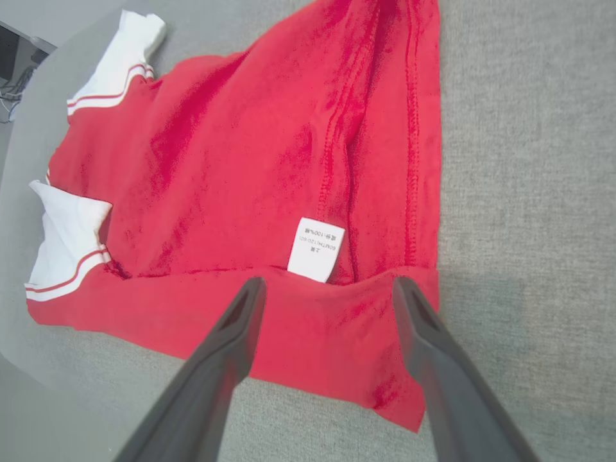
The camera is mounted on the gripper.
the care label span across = 2.6cm
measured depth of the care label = 17.0cm
